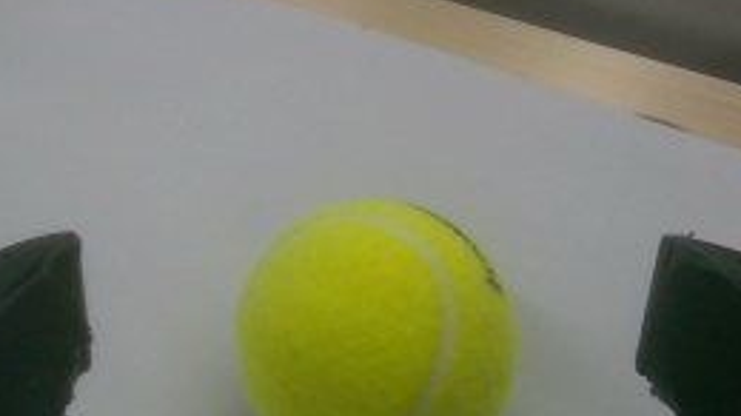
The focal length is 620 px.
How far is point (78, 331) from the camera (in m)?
0.079
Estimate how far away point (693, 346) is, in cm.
8.8
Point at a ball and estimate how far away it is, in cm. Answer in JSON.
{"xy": [377, 337], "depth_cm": 12.4}
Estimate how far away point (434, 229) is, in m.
0.140
